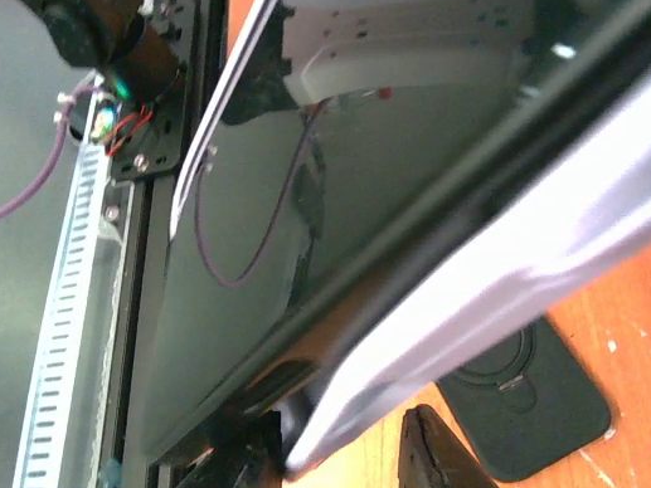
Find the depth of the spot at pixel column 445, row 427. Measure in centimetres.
about 8.3 centimetres
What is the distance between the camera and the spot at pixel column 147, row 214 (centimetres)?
about 41.9 centimetres
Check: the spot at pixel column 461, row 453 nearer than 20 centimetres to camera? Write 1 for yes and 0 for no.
1
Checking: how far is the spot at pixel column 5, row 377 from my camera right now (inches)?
about 15.5 inches
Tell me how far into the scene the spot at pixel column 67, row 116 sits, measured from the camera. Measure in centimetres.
about 49.1 centimetres
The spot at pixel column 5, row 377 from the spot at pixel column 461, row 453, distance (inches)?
about 16.9 inches
